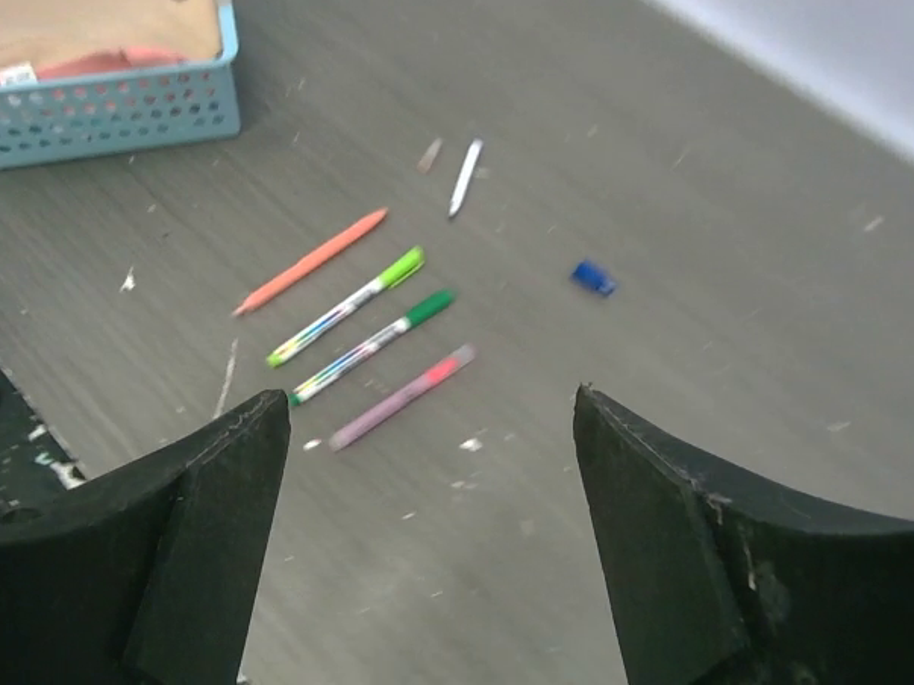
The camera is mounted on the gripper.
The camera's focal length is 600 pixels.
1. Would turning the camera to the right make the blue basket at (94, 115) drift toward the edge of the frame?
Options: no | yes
yes
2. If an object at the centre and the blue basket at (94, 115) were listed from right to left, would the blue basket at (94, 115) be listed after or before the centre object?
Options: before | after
after
